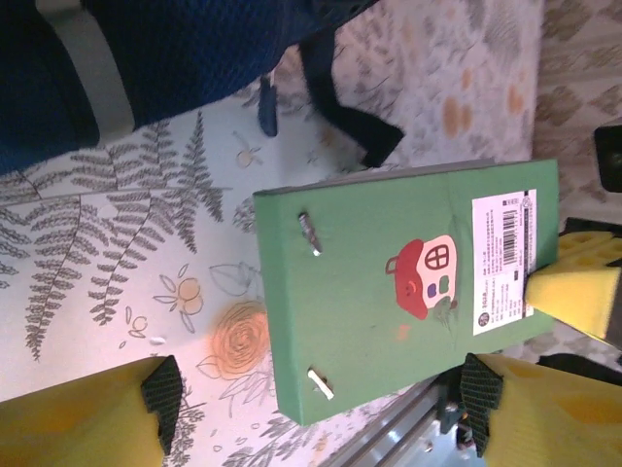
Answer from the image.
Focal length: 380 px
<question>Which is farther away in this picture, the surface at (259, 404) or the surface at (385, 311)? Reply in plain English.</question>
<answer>Of the surface at (259, 404) and the surface at (385, 311), the camera is farther from the surface at (259, 404).</answer>
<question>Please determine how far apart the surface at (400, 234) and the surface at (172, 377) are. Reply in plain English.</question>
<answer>Taking depth into account, the surface at (400, 234) and the surface at (172, 377) are 9.6 centimeters apart.</answer>
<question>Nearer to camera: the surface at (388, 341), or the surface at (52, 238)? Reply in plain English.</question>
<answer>Between the surface at (388, 341) and the surface at (52, 238), the one closer to the camera is the surface at (52, 238).</answer>
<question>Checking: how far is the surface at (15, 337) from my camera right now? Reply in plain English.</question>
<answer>The range from the camera to the surface at (15, 337) is 12.2 centimeters.</answer>
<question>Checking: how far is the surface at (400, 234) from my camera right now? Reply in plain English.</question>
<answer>The camera's distance to the surface at (400, 234) comes out to 14.9 centimeters.</answer>
